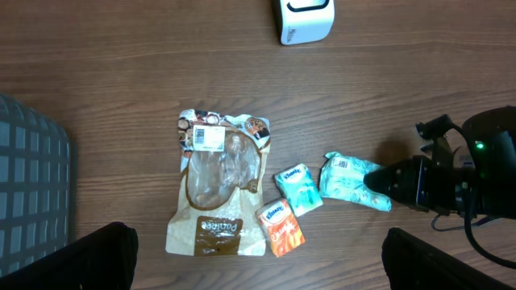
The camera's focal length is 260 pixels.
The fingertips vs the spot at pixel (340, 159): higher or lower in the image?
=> Lower.
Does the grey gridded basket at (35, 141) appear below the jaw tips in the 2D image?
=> No.
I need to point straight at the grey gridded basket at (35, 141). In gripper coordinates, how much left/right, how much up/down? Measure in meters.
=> 0.267 metres left / 0.059 metres down.
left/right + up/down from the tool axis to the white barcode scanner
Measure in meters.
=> 0.073 metres right / 0.075 metres up.
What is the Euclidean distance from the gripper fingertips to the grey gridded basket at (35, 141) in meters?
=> 0.343 metres.
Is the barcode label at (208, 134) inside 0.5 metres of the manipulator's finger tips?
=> Yes.
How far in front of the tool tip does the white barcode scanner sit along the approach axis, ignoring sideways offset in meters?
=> 0.398 metres.
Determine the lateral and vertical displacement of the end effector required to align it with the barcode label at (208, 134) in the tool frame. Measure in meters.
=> 0.080 metres left / 0.092 metres down.
